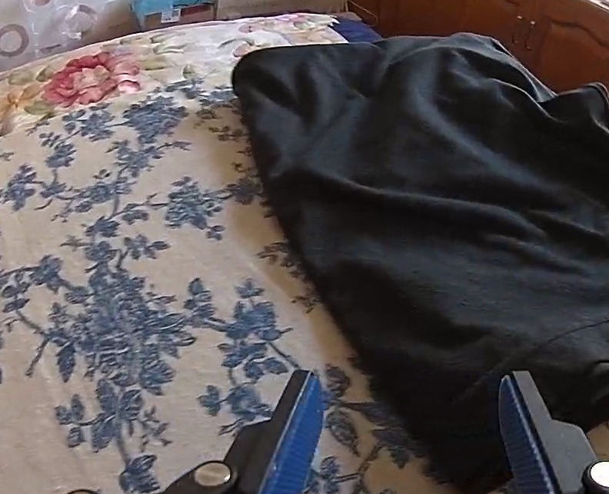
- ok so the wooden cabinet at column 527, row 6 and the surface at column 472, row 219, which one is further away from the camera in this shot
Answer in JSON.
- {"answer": "wooden cabinet at column 527, row 6"}
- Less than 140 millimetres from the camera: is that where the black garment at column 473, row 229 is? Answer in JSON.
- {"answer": false}
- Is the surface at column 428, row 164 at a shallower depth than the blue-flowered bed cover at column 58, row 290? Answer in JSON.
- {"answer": false}
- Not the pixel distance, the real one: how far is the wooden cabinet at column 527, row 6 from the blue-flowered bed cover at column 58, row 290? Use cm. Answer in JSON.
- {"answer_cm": 149.3}
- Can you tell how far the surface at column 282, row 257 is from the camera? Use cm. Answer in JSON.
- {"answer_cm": 23.3}
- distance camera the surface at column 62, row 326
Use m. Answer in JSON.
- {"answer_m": 0.201}
